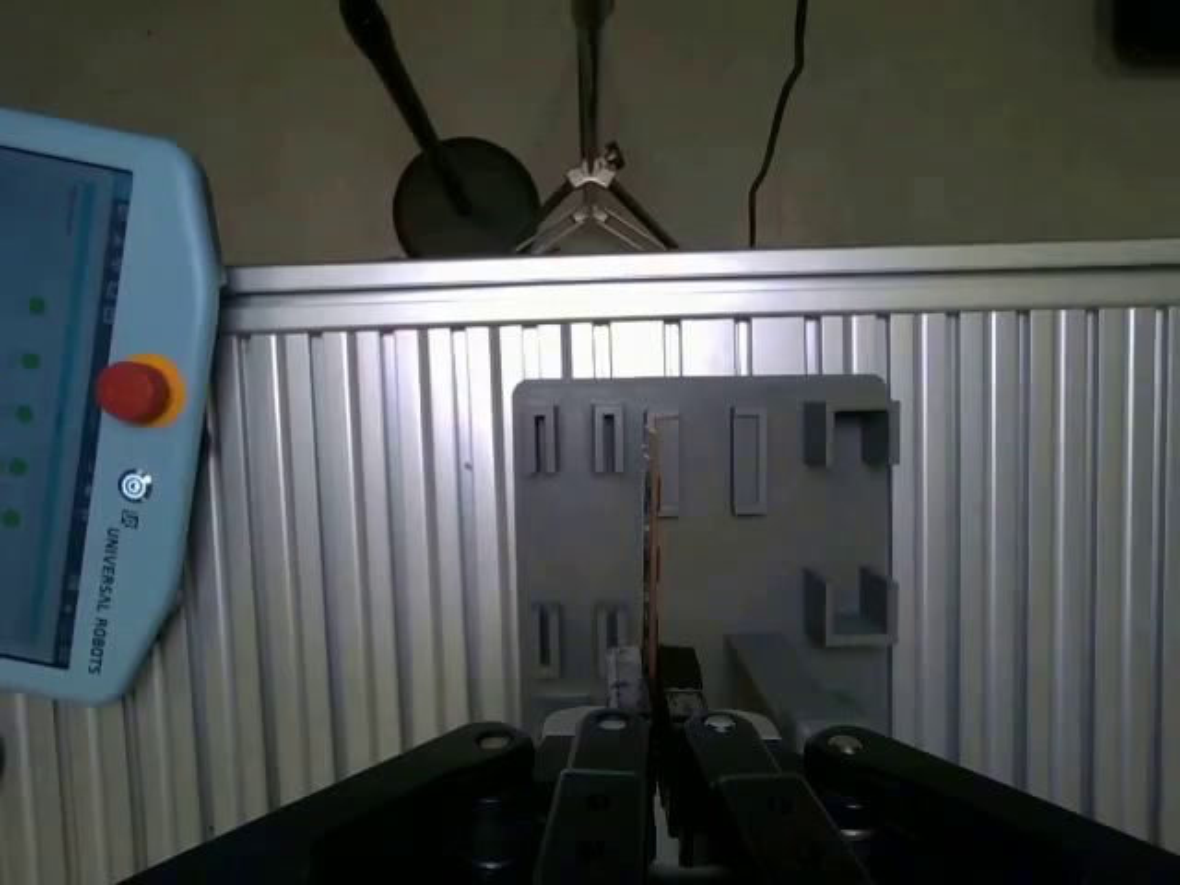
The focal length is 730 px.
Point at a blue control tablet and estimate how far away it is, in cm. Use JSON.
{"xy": [74, 369], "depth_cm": 36.5}
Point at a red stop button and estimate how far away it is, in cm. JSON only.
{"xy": [135, 391], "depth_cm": 34.4}
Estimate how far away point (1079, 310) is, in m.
0.406
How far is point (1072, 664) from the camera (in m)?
0.417
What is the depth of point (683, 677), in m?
0.146
